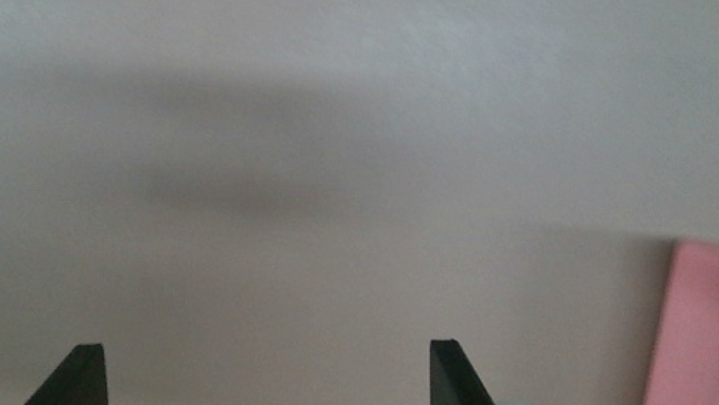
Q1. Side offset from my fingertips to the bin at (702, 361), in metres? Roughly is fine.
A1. Right: 0.32 metres

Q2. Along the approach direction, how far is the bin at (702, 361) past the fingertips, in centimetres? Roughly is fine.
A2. 24 centimetres

